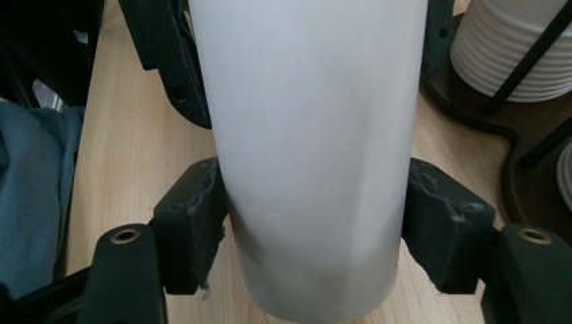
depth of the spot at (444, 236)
2.7 inches
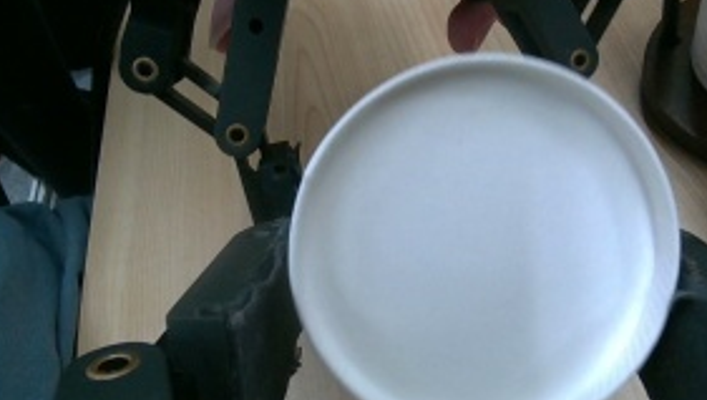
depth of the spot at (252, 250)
3.4 inches
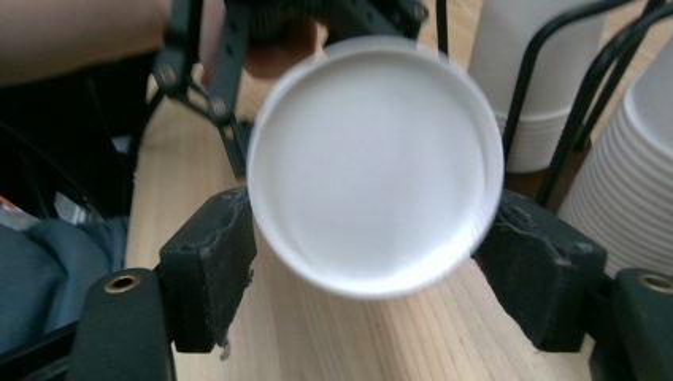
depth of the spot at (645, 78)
5.2 inches
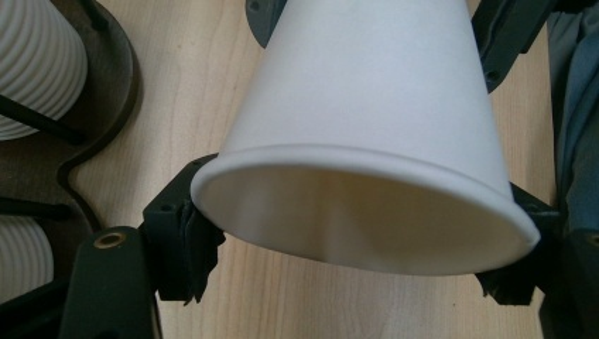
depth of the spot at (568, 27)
10.2 inches
